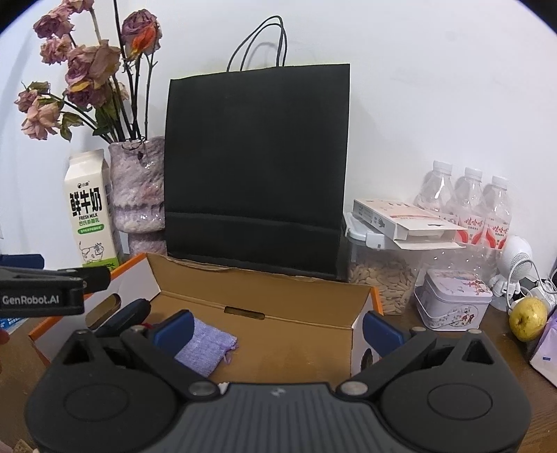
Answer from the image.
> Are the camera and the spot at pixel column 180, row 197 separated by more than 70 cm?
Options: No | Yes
No
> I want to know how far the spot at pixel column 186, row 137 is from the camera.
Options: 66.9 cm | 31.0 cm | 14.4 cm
31.0 cm
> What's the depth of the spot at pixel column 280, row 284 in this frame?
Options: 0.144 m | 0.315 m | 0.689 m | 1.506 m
0.315 m
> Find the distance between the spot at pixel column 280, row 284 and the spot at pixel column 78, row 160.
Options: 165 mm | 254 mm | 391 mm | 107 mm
391 mm
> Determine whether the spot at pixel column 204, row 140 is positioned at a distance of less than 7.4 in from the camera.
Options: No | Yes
No
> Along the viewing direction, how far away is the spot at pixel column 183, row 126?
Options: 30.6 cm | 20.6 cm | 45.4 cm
30.6 cm
